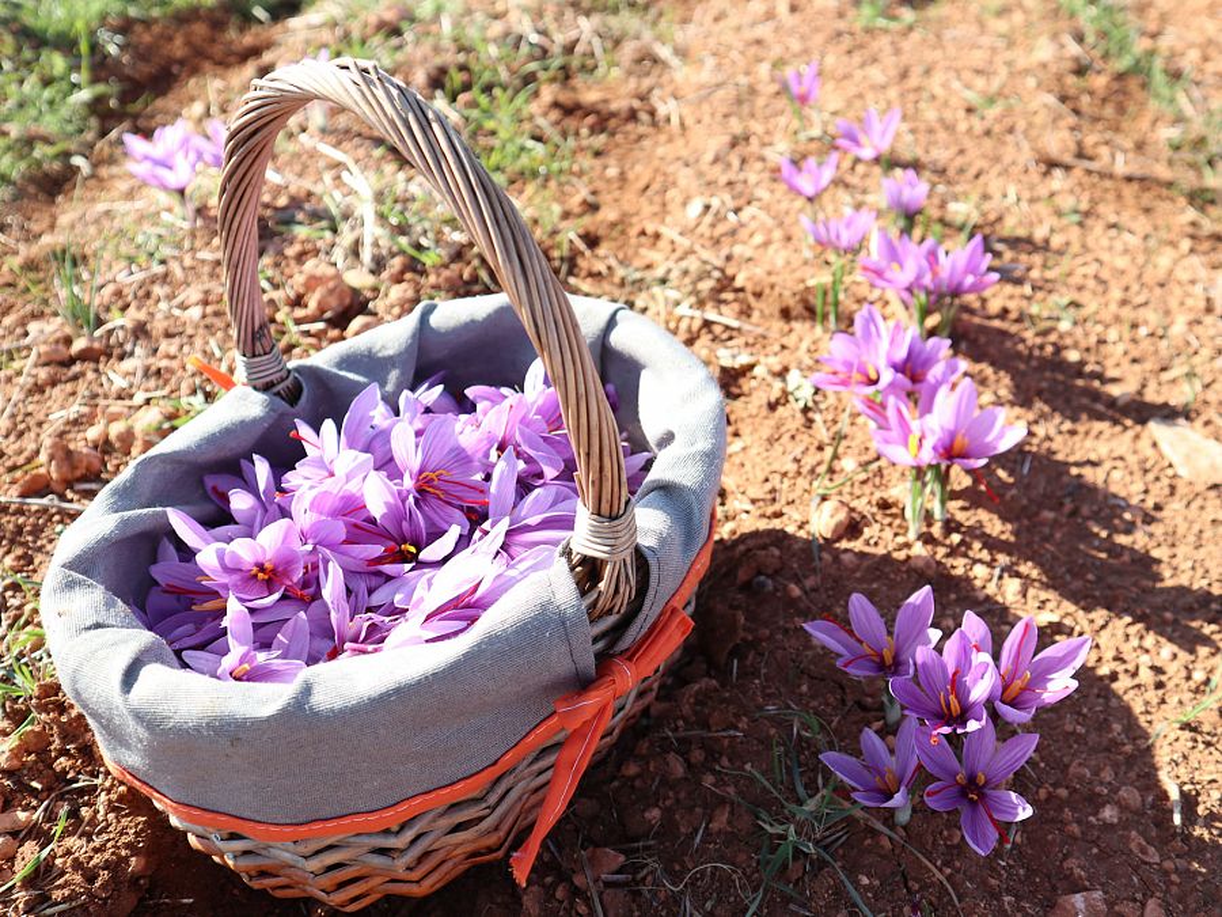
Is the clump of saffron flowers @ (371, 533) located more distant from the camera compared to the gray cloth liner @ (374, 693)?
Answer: yes
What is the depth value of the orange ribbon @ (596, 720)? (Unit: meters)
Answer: 0.644 m
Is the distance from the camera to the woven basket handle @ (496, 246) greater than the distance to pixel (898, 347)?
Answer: no
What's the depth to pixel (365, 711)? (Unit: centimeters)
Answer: 58.7 cm
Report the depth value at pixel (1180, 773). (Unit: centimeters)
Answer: 74.7 cm
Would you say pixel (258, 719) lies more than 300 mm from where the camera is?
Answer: yes
